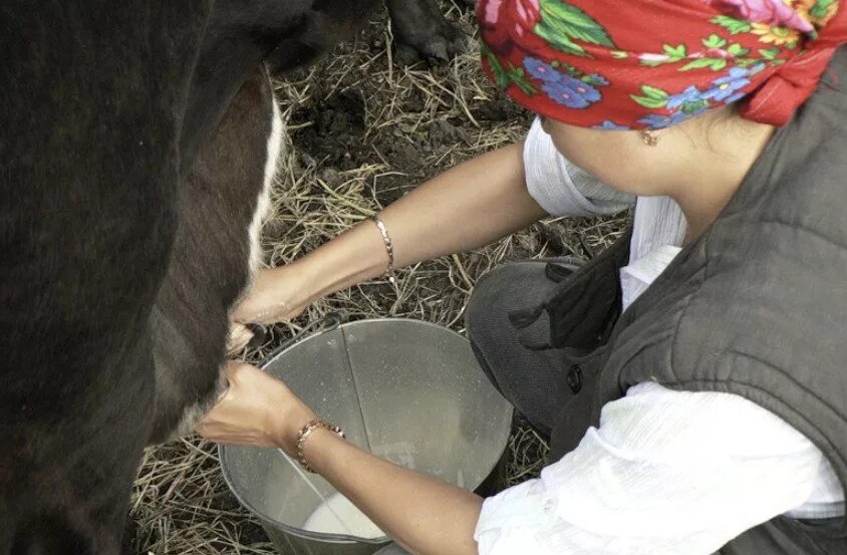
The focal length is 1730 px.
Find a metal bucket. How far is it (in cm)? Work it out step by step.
Location: (380, 418)
Edges: (238, 498), (477, 363)
Apparent span = √((477 − 238)² + (498 − 363)²) = 274 px
Real span ≈ 27.8 cm
Distance from the camera = focal length × real span ÷ apparent span = 1730 × 27.8 ÷ 274 = 175.5 cm
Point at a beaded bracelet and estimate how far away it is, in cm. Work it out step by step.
Location: (387, 247)
Edges: (377, 216), (392, 280)
Apparent span = √((392 − 377)² + (280 − 216)²) = 66 px
Real span ≈ 6.0 cm
Distance from the camera = focal length × real span ÷ apparent span = 1730 × 6.0 ÷ 66 = 157.3 cm
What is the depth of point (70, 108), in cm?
111.5
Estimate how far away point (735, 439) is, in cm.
113.9
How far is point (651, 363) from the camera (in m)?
1.168
